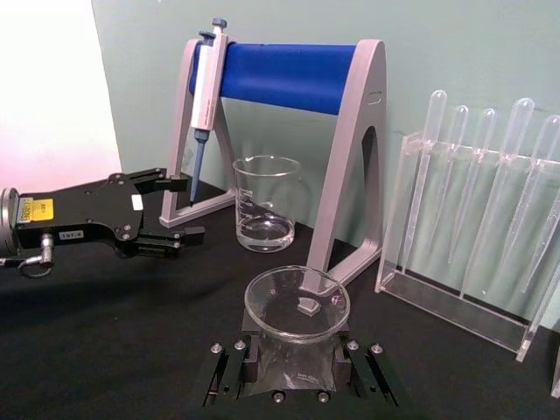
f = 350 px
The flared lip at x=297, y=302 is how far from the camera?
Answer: 16.6 centimetres
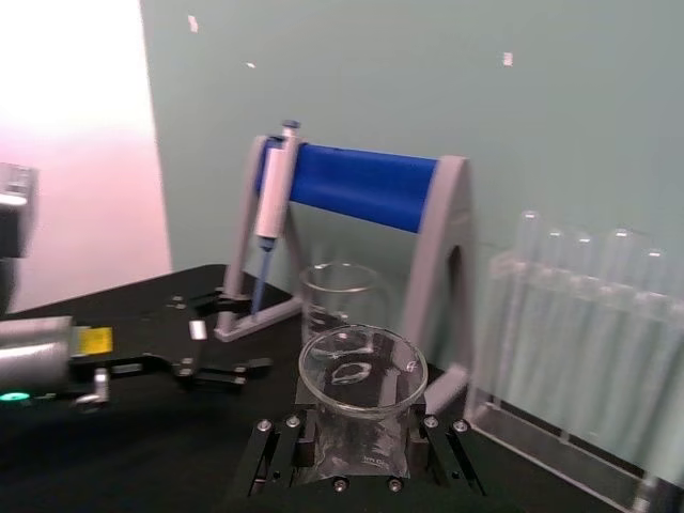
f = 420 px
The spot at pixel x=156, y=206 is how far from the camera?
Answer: 102.3 centimetres
